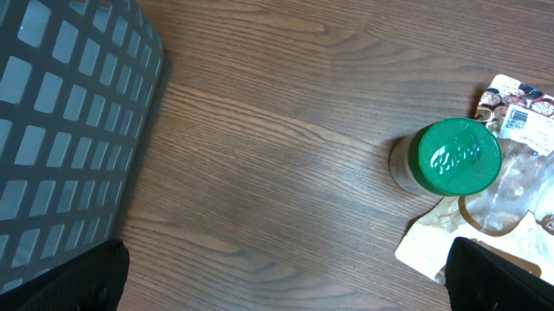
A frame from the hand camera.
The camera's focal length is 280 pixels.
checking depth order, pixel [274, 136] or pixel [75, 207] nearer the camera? pixel [75, 207]
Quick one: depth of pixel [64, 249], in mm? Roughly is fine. approximately 229 millimeters
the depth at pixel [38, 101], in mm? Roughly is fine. approximately 174 millimeters
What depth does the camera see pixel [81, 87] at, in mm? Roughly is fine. approximately 205 millimeters
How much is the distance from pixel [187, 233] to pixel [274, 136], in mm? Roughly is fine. approximately 154 millimeters
